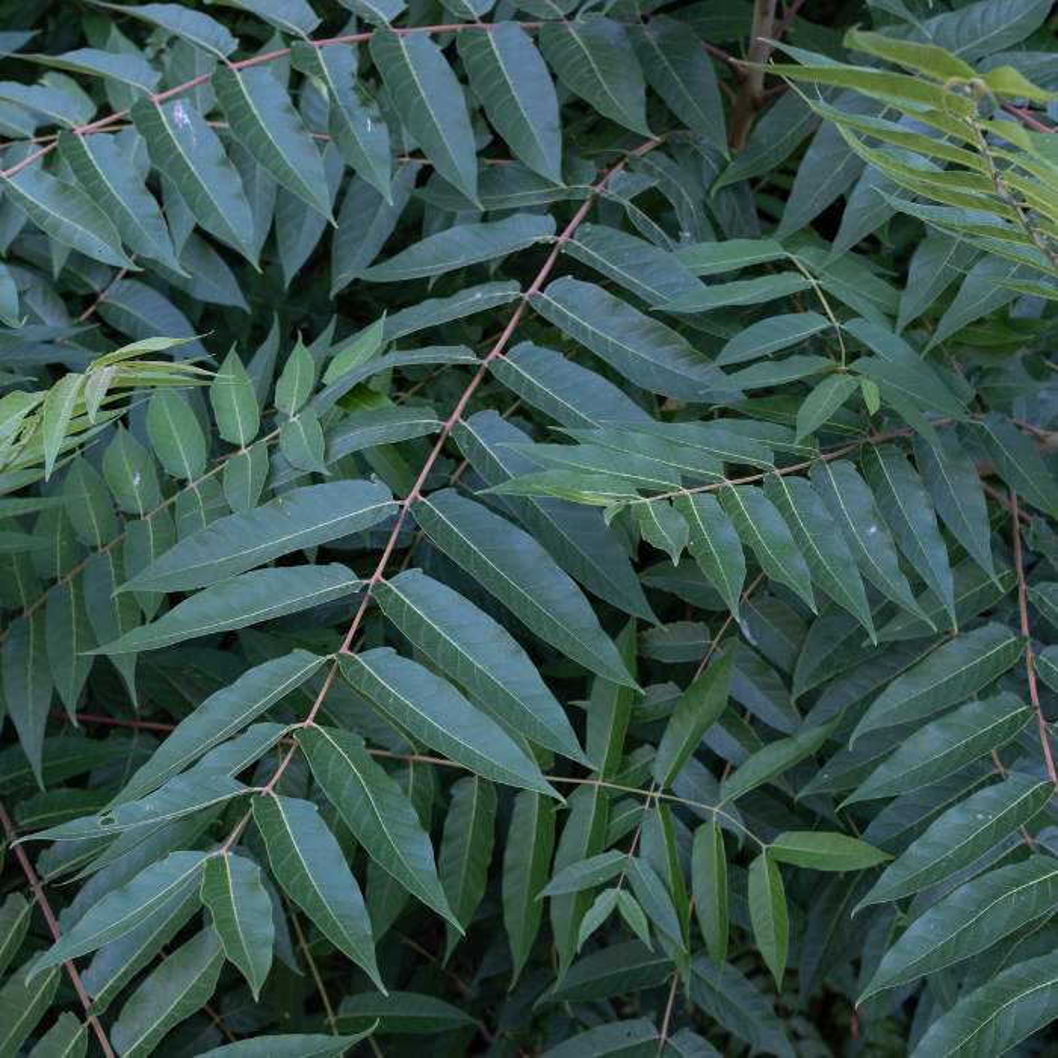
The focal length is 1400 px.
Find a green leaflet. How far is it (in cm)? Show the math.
Position in the image: (268, 535)
Opposite edges: (123, 587), (389, 490)
Size in the image = √((389 - 123)² + (587 - 490)²) = 283 px
Actual size ≈ 12.0 cm
Distance = focal length × actual size / size in the image = 1400 × 12.0 / 283 = 59.4 cm
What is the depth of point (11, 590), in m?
0.71
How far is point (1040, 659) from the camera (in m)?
0.64
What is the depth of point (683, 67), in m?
0.75
